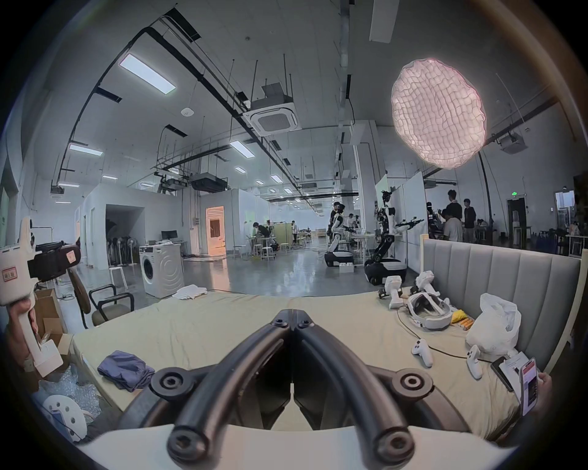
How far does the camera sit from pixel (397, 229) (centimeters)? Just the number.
240.3
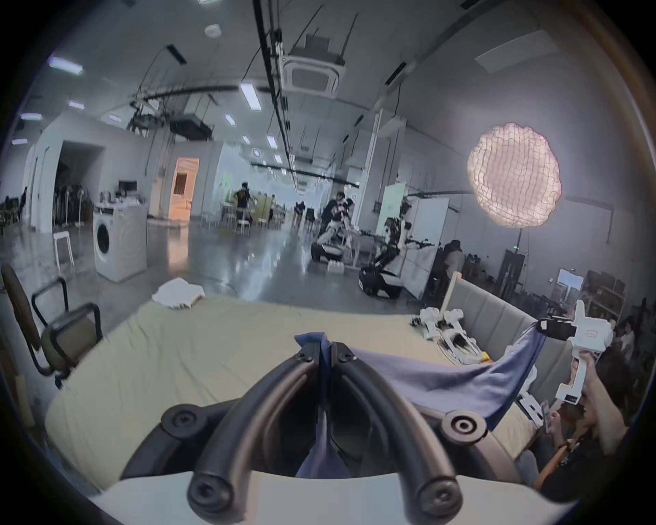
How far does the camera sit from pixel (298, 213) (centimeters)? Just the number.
678.4
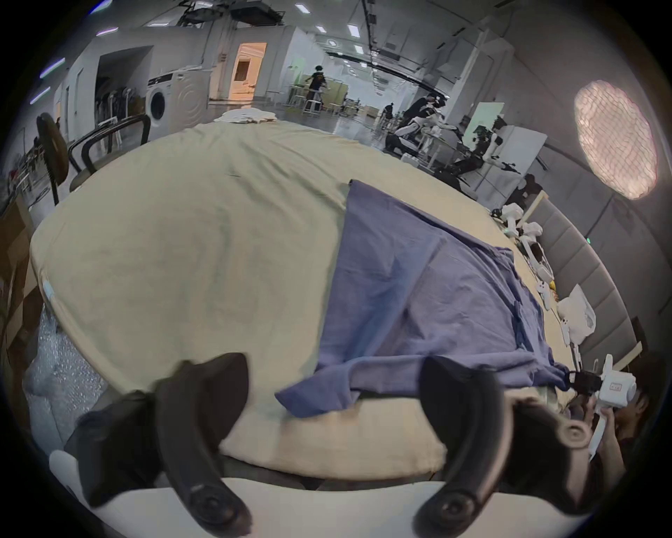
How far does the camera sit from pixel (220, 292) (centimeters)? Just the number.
18.4
